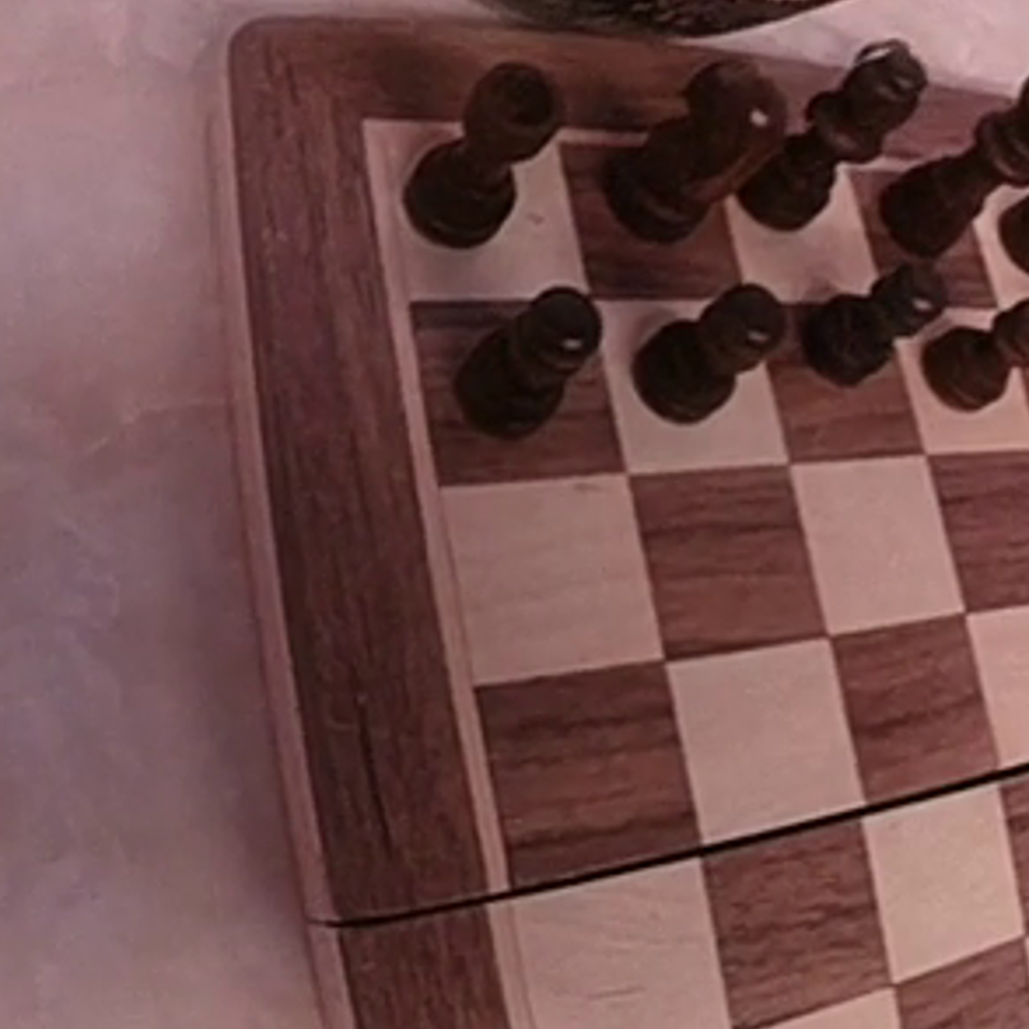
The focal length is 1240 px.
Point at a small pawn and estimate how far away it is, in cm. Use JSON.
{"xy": [516, 376], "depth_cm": 17.8}
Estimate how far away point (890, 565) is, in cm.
21.0
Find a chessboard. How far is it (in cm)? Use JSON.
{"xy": [827, 785], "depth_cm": 19.4}
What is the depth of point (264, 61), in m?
0.185
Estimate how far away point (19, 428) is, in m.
0.177
